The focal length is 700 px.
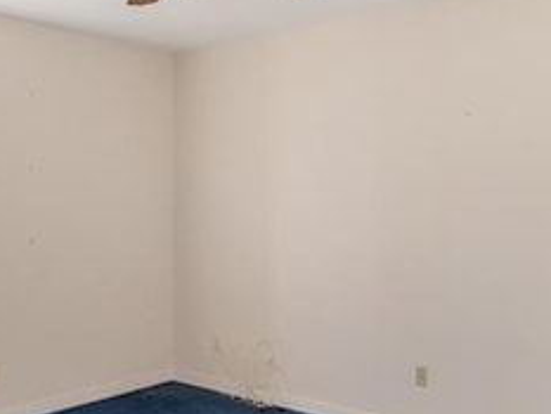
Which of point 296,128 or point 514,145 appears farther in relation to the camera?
point 296,128

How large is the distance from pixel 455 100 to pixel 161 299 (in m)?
2.58

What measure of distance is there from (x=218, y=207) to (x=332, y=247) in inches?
39.5

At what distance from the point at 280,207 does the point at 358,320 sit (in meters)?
0.93

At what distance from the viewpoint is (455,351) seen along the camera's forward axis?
393 centimetres

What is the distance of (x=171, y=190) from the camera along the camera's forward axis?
5.28 metres

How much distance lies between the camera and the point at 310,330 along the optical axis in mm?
4532

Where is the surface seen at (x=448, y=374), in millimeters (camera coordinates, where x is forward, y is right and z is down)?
(3949, 945, 938)

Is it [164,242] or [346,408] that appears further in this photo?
[164,242]

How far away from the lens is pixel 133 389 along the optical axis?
16.2 ft

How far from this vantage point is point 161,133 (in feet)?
17.0

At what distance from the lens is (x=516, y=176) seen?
3.74 metres

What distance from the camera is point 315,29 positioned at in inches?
177

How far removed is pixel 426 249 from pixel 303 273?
88 centimetres

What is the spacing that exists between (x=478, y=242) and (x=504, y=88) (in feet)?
2.69

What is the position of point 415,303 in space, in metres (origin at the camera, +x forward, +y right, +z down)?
(4.08, 0.79, 0.56)

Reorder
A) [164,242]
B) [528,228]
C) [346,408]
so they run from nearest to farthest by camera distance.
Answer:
[528,228], [346,408], [164,242]

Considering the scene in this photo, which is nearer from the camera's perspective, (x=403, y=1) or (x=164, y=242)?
(x=403, y=1)

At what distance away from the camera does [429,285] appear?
403 centimetres

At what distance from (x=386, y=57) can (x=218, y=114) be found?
4.48 ft

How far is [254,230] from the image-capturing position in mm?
4838

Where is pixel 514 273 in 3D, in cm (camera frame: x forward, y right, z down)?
(374, 123, 35)

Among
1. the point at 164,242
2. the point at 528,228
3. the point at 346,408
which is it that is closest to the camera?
the point at 528,228
